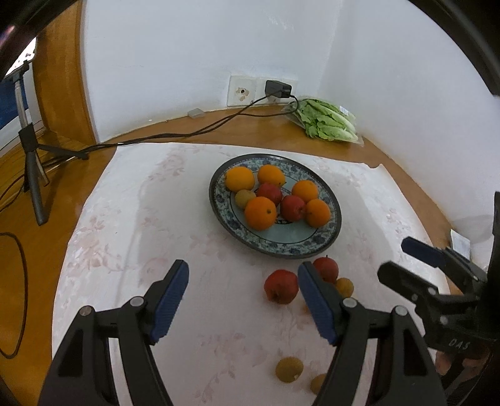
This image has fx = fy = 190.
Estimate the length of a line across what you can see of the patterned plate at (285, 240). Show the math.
Real span ≈ 17.2 cm
Opposite edges: (213, 174), (337, 236)
Apparent span = √((337 - 213)² + (236 - 174)²) = 139 px
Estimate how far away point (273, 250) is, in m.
0.191
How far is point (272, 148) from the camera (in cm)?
35.5
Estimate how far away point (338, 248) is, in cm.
22.1
